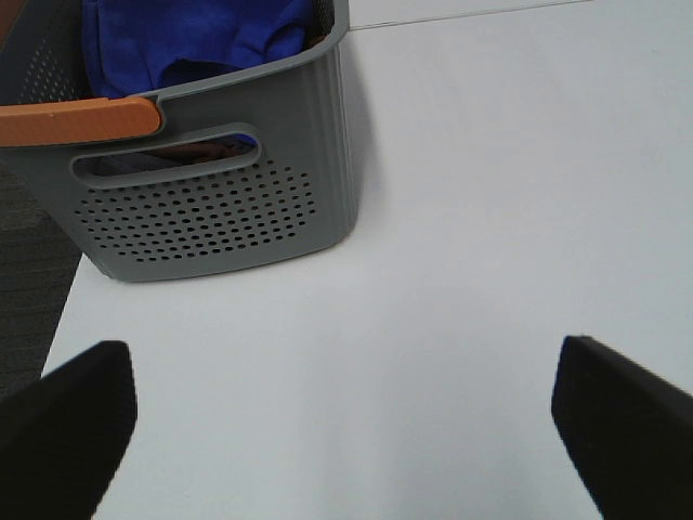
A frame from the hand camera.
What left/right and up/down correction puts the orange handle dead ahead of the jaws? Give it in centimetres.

14.6 cm to the left / 2.6 cm up

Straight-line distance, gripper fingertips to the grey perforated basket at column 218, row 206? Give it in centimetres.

28.9 cm

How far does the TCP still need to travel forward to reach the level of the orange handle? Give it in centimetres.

21.2 cm

